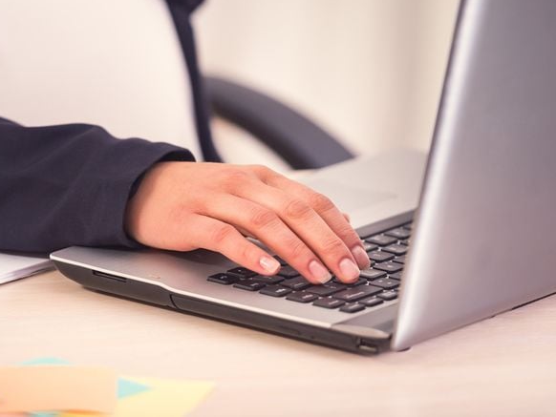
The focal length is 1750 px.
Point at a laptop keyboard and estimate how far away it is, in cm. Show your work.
Pixel: (335, 291)
Edges: (206, 280), (402, 268)
Apparent span = sqrt((402 - 206)^2 + (280 - 268)^2) = 196 px
Physical span ≈ 10.4 cm
Distance from the camera = focal length * physical span / apparent span = 1750 * 10.4 / 196 = 92.9 cm
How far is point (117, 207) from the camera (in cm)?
98.9
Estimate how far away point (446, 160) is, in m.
0.811
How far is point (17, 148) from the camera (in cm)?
106.3
